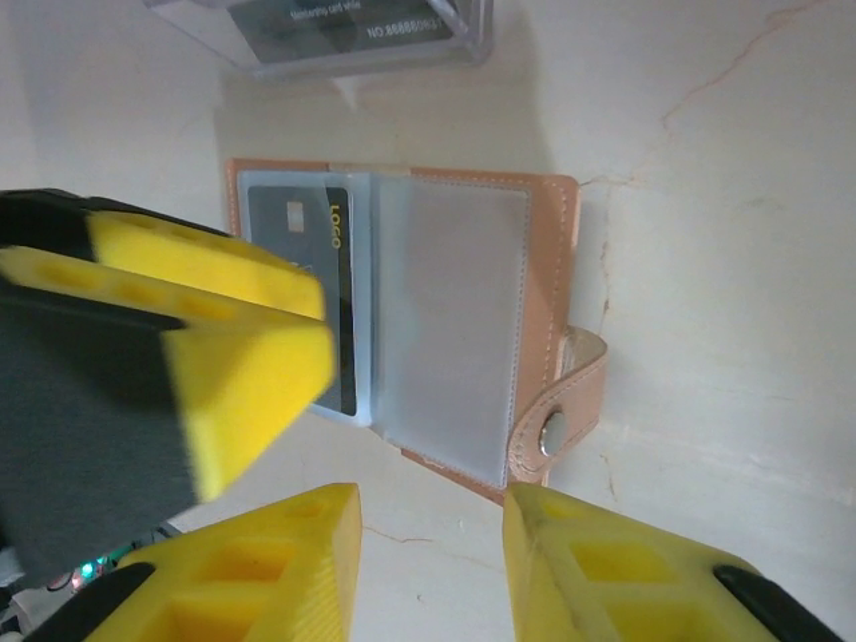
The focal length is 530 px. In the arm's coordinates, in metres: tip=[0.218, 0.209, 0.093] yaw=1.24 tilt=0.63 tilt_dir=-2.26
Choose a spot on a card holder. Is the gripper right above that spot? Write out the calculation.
Card holder: at (456, 282)
Where the gripper would land: (556, 402)
Offset right in the picture ≈ -0.037 m
Offset up in the picture ≈ 0.027 m
Picture right, in the arm's axes = (cos(yaw), sin(yaw)) = (cos(1.24), sin(1.24)) = (0.325, 0.946)
Picture up, in the arm's axes = (-sin(yaw), cos(yaw)) = (-0.946, 0.325)
Move = offset right * picture right + offset up * picture up = -0.037 * (0.325, 0.946) + 0.027 * (-0.946, 0.325) = (-0.038, -0.026) m
Goal = tip + move = (0.218, 0.209) + (-0.038, -0.026) = (0.180, 0.183) m
Distance to move = sqrt((-0.038)^2 + (-0.026)^2) = 0.046 m
Lined up (within 0.02 m)? 0.046 >= 0.02, so no
